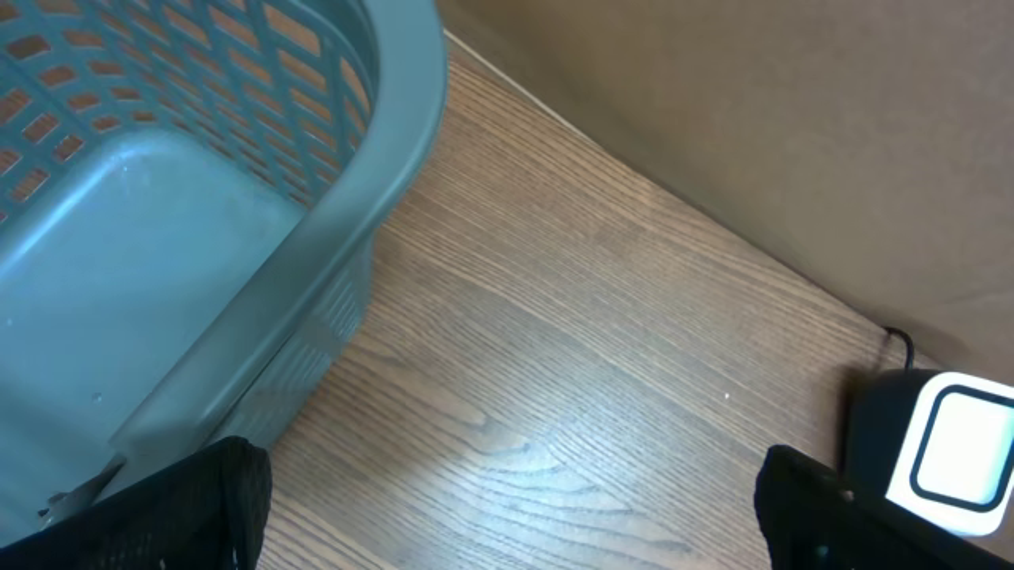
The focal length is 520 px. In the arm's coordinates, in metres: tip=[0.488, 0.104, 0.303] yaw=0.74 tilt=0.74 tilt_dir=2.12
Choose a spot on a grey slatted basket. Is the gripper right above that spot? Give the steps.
Grey slatted basket: at (143, 62)
Where the gripper would land: (439, 438)
Error right in the picture: about -0.190 m
Error up in the picture: about 0.218 m
Picture right, in the arm's axes = (cos(yaw), sin(yaw)) = (cos(0.74), sin(0.74)) = (0.738, 0.674)
Picture up, in the arm's axes = (-sin(yaw), cos(yaw)) = (-0.674, 0.738)
Move = error right * picture right + error up * picture up = -0.190 * (0.738, 0.674) + 0.218 * (-0.674, 0.738) = (-0.287, 0.033) m
New position = tip + move = (0.488, 0.104) + (-0.287, 0.033) = (0.201, 0.137) m
Distance to move = sqrt((-0.287)^2 + 0.033^2) = 0.289 m
Lined up (within 0.02 m)? 0.289 >= 0.02, so no
